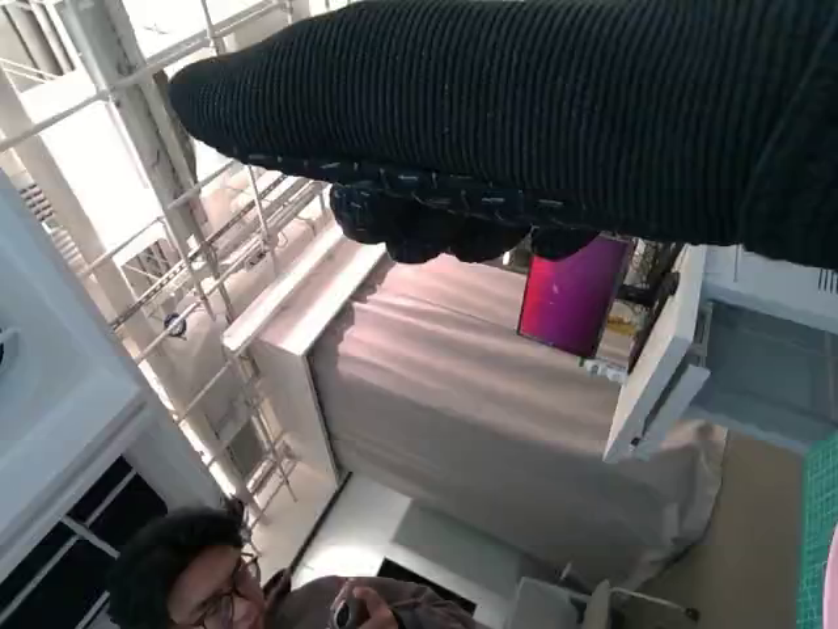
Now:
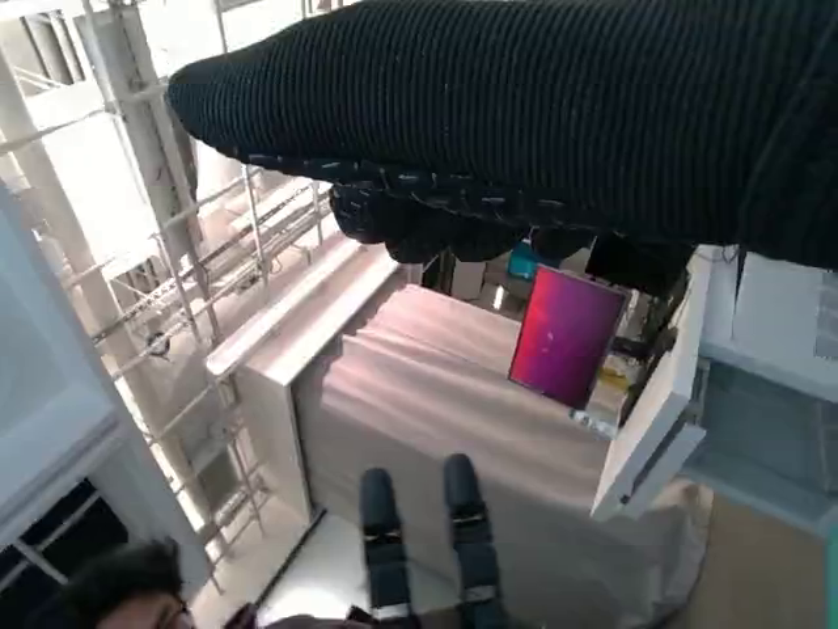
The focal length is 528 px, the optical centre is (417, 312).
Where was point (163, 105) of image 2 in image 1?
[154, 87]
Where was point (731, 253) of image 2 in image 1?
hidden
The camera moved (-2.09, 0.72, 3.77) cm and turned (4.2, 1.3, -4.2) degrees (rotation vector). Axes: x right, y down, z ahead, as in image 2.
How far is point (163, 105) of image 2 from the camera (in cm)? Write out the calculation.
Match in image 1: (154, 87)
Lens distortion: small
With the camera's turn undone = (154, 87) rotated by (-4.2, -1.3, 4.2) degrees = (162, 111)
Shift in y = 111 − 105 = 6 px, too small to triangulate
Depth by eye ≈ 222.5 cm
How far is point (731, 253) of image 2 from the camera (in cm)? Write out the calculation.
Match in image 1: hidden, so can't triangulate
Depth by eye ≈ 201.8 cm
